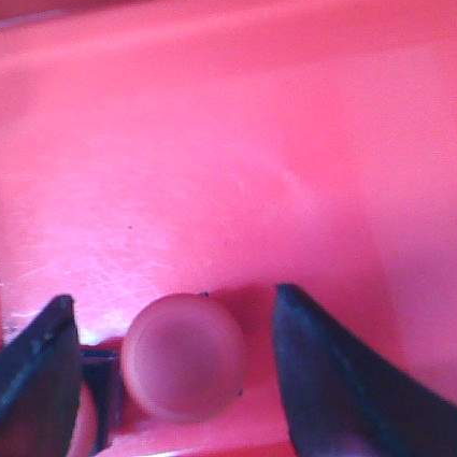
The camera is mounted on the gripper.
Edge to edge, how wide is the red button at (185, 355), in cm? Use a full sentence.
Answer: Measured across, the red button at (185, 355) comes to 3.8cm.
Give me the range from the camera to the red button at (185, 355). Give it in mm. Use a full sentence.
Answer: Relative to the camera, the red button at (185, 355) sits at a depth of 160mm.
